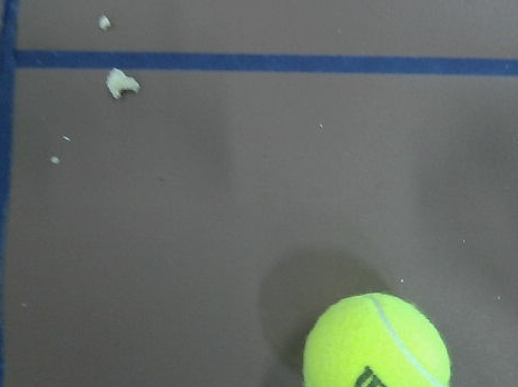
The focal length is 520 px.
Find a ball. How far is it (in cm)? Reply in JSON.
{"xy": [374, 354], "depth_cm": 22.7}
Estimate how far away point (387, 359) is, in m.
0.225
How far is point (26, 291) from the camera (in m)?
0.273
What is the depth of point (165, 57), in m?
0.280
